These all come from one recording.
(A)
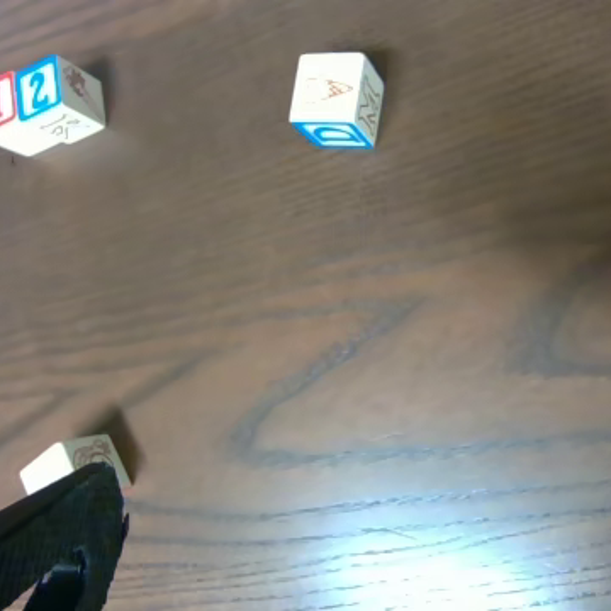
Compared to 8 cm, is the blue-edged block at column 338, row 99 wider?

No.

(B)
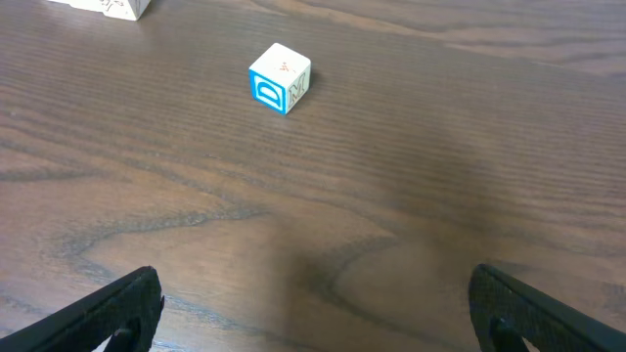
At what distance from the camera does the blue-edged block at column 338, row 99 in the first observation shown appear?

22.7 cm.

